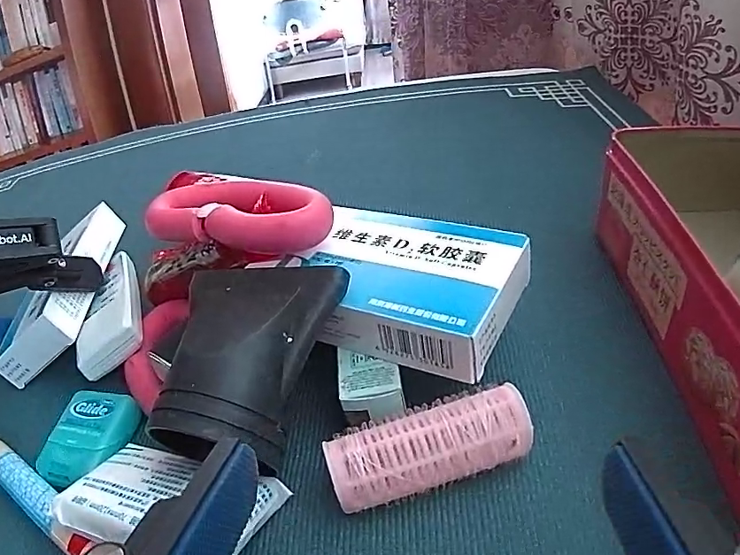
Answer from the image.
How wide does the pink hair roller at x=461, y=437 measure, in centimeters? Roughly 2.7 centimeters.
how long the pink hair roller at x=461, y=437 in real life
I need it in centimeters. Roughly 6.9 centimeters.
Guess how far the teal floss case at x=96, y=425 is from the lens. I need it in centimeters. Roughly 19.8 centimeters.
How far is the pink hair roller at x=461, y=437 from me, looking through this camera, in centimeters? Roughly 17.8 centimeters.
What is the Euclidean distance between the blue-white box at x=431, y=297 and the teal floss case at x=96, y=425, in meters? Roughly 0.153 meters.
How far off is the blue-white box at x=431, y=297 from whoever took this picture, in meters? Roughly 0.198 meters.
